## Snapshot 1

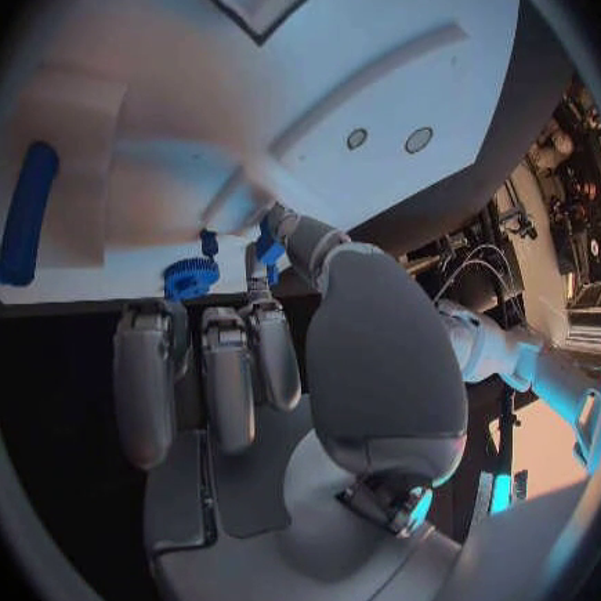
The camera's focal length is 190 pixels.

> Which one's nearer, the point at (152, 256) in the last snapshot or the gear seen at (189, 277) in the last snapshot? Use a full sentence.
Depth-wise, of the point at (152, 256) in the last snapshot and the gear seen at (189, 277) in the last snapshot, the nearer is the point at (152, 256) in the last snapshot.
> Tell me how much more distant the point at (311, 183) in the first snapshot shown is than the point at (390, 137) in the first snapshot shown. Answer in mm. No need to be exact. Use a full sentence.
Subtracting the depth of the point at (390, 137) in the first snapshot shown from that of the point at (311, 183) in the first snapshot shown gives 27 mm.
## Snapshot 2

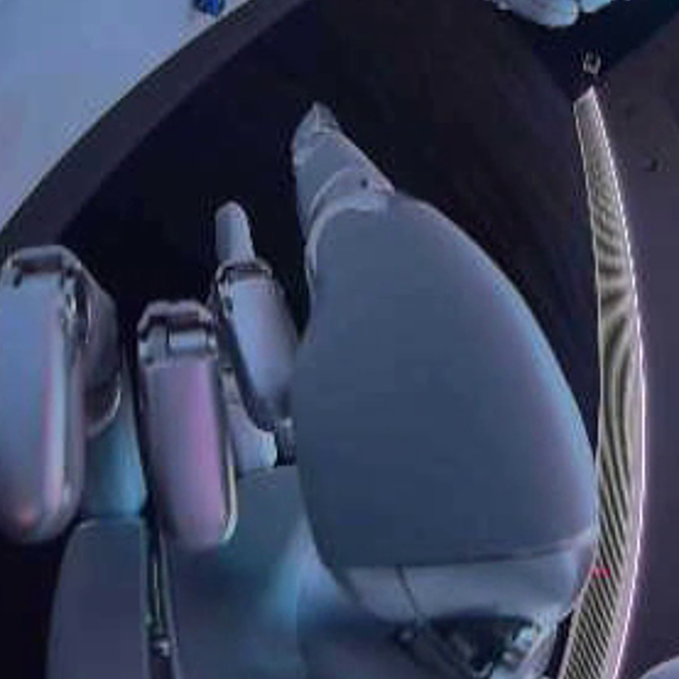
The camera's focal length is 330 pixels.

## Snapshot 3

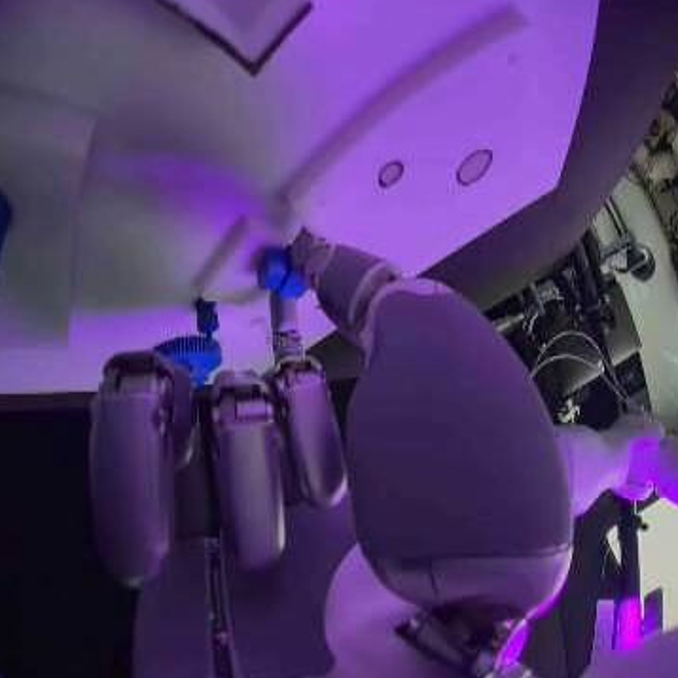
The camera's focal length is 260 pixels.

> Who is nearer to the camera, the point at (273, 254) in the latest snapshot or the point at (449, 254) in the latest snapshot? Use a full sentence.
Of the point at (273, 254) in the latest snapshot and the point at (449, 254) in the latest snapshot, the lower depth value goes to the point at (273, 254) in the latest snapshot.
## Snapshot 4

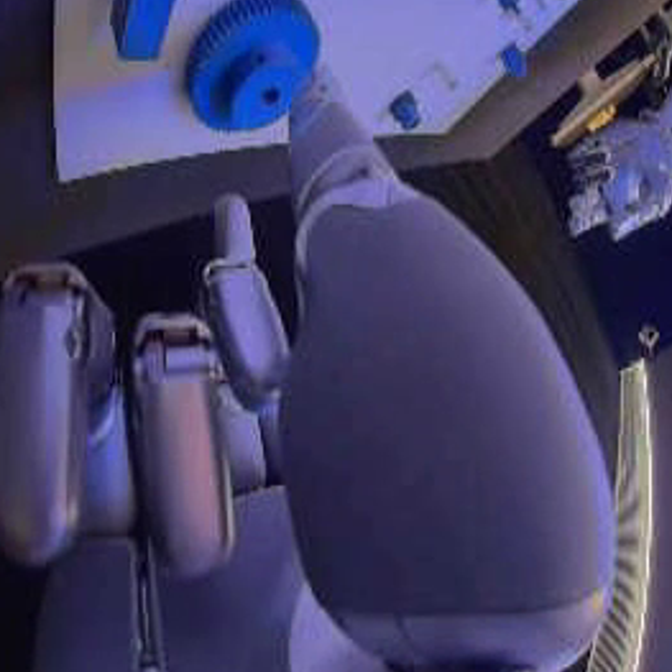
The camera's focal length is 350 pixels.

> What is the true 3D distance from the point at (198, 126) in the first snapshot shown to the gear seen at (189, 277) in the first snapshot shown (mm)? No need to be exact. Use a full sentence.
Measured in 3D, the distance from the point at (198, 126) in the first snapshot shown to the gear seen at (189, 277) in the first snapshot shown is 131 mm.
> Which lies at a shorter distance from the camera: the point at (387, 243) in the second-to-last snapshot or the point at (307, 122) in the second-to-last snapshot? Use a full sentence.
For the point at (387, 243) in the second-to-last snapshot versus the point at (307, 122) in the second-to-last snapshot, closer to the camera is the point at (307, 122) in the second-to-last snapshot.
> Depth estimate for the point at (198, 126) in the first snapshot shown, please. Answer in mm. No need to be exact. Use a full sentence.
From the lens, the point at (198, 126) in the first snapshot shown is about 60 mm away.
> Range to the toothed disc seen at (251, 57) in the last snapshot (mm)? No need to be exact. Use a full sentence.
The camera sees the toothed disc seen at (251, 57) in the last snapshot at a depth of 107 mm.
